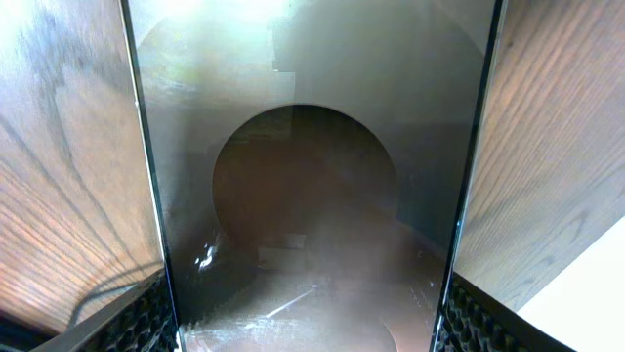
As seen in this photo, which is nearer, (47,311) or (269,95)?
(269,95)

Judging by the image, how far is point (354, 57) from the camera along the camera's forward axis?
0.222ft

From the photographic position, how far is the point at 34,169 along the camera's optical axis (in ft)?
0.57

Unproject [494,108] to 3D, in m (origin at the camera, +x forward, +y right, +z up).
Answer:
(0.229, 0.130, 0.050)

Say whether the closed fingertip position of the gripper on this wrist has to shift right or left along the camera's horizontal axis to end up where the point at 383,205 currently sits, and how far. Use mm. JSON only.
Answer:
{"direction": "right", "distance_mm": 18}

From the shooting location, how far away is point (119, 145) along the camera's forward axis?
6.96 inches

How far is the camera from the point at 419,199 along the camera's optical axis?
77mm

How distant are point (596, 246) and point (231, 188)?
675mm

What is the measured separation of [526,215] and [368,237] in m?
0.38

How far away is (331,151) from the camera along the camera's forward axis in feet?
0.24

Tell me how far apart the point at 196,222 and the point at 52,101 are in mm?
129

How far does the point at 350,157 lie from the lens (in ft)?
0.24

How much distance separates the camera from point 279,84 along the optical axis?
0.07 m

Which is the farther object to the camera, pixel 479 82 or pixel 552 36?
pixel 552 36

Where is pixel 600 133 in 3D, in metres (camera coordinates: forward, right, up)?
(0.287, 0.260, 0.039)

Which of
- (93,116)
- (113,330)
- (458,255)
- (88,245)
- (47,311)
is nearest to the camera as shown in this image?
(113,330)

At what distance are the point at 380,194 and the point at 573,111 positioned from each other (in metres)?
0.27

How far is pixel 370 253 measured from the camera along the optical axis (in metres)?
0.08

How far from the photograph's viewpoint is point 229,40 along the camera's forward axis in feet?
0.22

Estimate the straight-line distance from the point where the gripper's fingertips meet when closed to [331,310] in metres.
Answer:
0.01

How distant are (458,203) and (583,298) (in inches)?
27.86

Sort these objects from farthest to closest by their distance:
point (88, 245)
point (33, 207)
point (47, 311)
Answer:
1. point (47, 311)
2. point (88, 245)
3. point (33, 207)

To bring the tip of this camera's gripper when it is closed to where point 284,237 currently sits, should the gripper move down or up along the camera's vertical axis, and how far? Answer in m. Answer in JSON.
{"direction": "up", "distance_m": 0.018}

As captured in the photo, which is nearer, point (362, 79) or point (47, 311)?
point (362, 79)

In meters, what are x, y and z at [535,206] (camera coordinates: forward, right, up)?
(0.365, 0.256, -0.035)

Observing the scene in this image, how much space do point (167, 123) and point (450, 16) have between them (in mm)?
66

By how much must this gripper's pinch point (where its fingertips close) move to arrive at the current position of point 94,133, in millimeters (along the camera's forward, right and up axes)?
(73, -117, 57)
